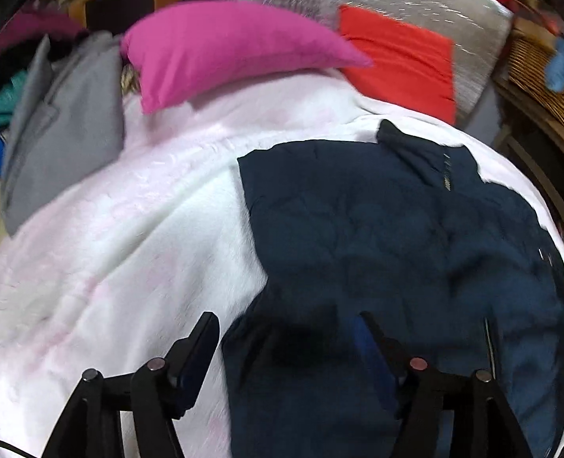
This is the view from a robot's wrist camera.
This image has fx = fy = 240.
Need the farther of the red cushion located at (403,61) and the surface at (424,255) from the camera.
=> red cushion located at (403,61)
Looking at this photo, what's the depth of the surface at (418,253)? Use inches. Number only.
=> 6
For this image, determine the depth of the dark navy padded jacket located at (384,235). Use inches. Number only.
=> 7
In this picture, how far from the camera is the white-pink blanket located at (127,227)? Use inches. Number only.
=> 8
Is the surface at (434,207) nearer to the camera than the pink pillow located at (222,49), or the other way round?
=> surface at (434,207)
